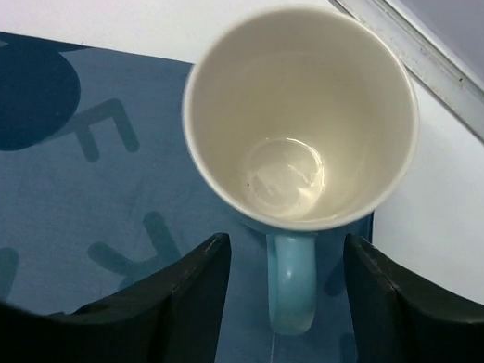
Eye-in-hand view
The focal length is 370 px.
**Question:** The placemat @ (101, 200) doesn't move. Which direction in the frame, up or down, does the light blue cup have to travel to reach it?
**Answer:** down

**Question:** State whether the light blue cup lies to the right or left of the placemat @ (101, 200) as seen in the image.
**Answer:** right

